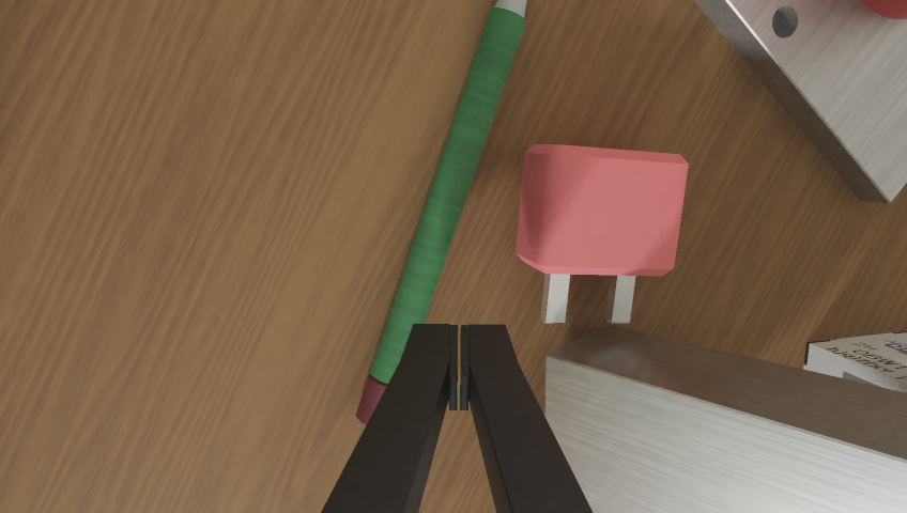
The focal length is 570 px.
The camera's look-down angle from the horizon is 72°.
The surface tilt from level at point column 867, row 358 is 90°.
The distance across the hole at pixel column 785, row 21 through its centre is 9 millimetres.
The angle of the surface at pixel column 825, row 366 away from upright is 0°.
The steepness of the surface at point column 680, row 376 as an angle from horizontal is 90°.
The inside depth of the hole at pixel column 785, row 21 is 6 millimetres.
